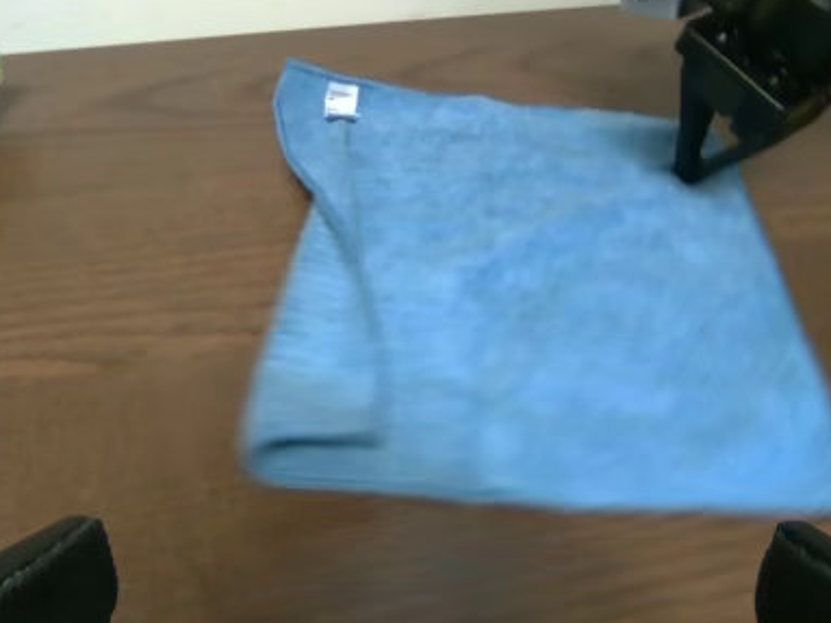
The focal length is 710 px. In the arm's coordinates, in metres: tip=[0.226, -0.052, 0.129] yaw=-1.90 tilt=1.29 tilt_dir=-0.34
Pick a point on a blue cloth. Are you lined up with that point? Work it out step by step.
Blue cloth: at (539, 350)
Where the gripper would land, going straight down: below the image
Offset right in the image ≈ 0.055 m
Offset up in the image ≈ 0.177 m
Image right, in the arm's axes = (cos(yaw), sin(yaw)) = (cos(-1.90), sin(-1.90)) = (-0.323, -0.946)
Image up, in the arm's axes = (-sin(yaw), cos(yaw)) = (0.946, -0.323)
Move = offset right × image right + offset up × image up = 0.055 × (-0.323, -0.946) + 0.177 × (0.946, -0.323) = (0.150, -0.109) m
Target = tip + move = (0.226, -0.052) + (0.150, -0.109) = (0.376, -0.161) m
Distance to move = √(0.150² + (-0.109)²) = 0.185 m
Lined up (within 0.02 m)? 0.185 ≥ 0.02, so no
